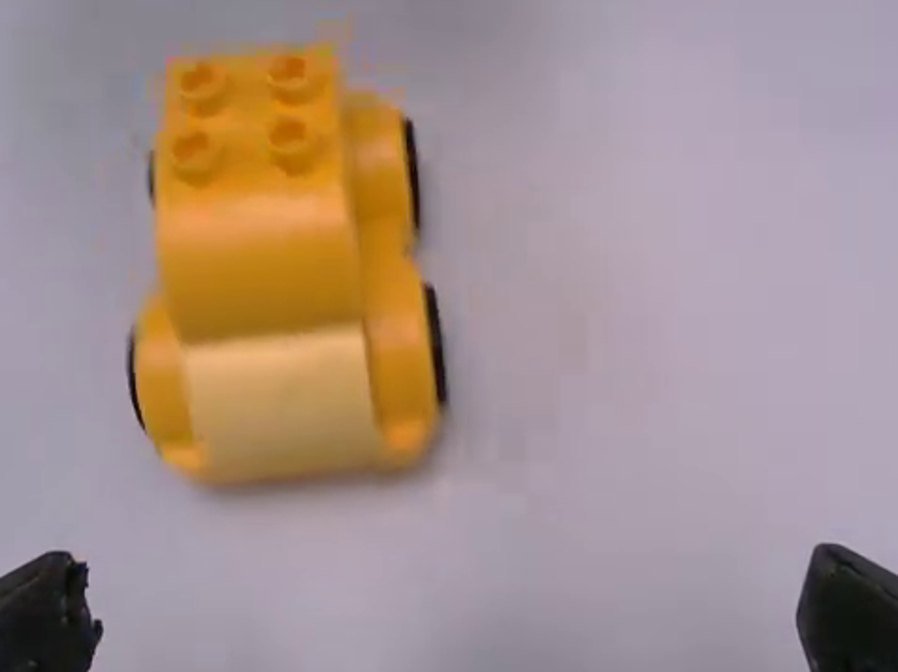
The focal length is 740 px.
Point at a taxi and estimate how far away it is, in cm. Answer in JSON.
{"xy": [277, 264], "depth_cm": 12.6}
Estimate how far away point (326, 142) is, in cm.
13.5
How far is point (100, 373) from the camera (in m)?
0.170
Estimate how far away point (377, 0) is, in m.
0.236
